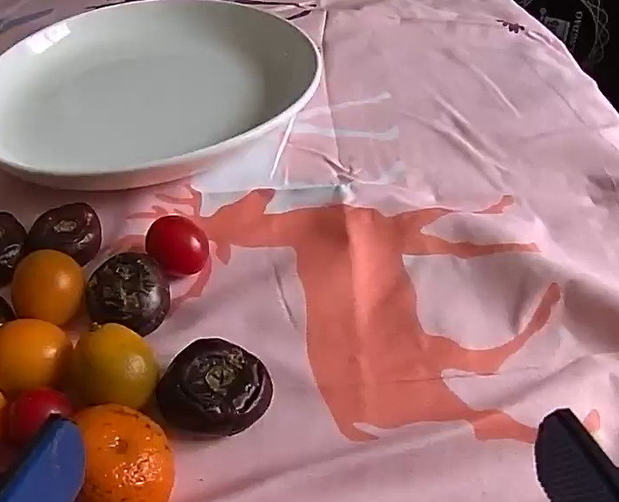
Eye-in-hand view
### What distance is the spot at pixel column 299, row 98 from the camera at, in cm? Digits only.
32.0

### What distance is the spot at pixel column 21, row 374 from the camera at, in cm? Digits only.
19.5

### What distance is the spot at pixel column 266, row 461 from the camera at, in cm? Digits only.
19.9

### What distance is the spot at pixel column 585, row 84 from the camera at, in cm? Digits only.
41.5

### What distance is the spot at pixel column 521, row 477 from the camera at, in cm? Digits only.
19.0

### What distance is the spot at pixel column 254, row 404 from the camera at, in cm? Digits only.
20.3

